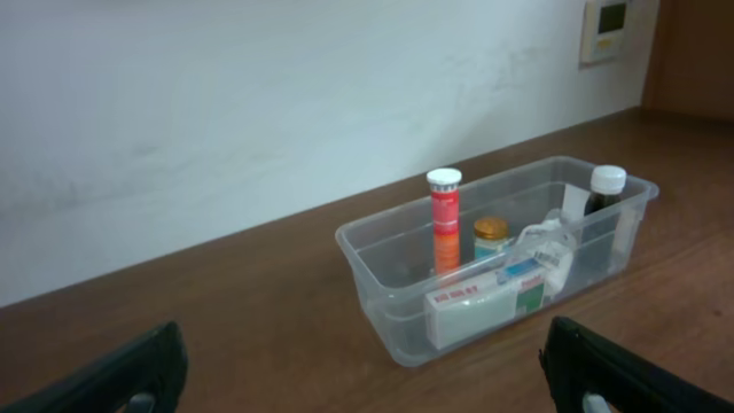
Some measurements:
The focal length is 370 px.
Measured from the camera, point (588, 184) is 45 cm away.
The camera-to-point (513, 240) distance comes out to 44 cm.
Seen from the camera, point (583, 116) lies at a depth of 89 cm.
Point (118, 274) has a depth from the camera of 57 cm.
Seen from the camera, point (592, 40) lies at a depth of 81 cm.
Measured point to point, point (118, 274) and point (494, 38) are 78 cm apart.
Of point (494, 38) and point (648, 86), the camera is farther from point (648, 86).
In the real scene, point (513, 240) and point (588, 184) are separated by 12 cm, point to point.
